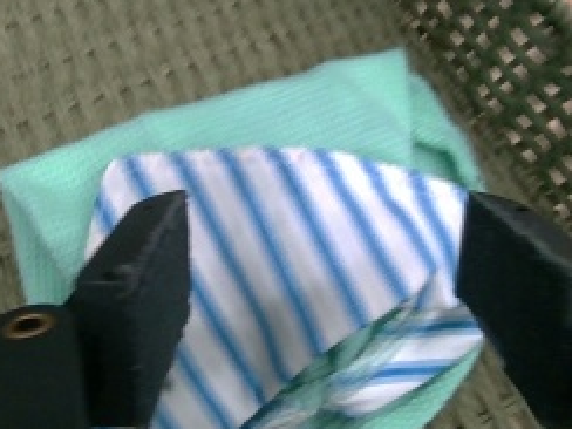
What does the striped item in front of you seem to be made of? Soft fabric
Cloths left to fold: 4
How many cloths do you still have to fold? I have 4 cloths left to fold.
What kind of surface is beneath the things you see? A woven, wicker-like surface
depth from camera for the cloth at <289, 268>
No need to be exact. 16cm
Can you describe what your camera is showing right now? I'm looking down at a white cloth with blue stripes lying on a mint-green textured cloth, with part of the striped one folded over at the lower right. They rest on a woven, brownish-green surface, and my dark gripper fingers come in from the left and right edges.
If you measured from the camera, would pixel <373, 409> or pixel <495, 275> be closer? pixel <495, 275>
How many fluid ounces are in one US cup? 8 fluid ounces
